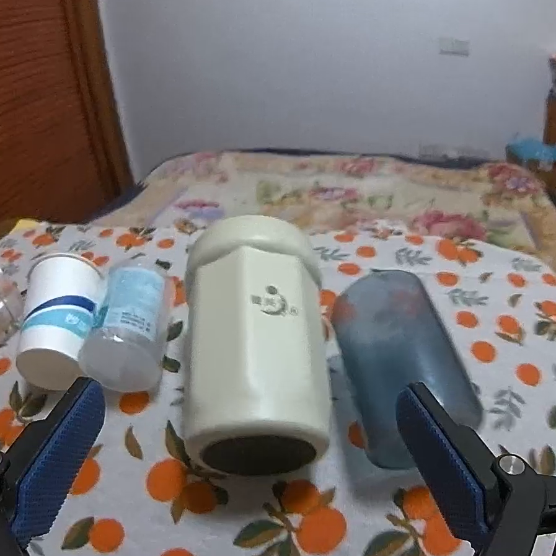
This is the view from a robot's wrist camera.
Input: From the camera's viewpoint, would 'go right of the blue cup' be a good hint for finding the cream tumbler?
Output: No
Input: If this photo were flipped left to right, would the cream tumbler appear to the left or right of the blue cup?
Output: Right
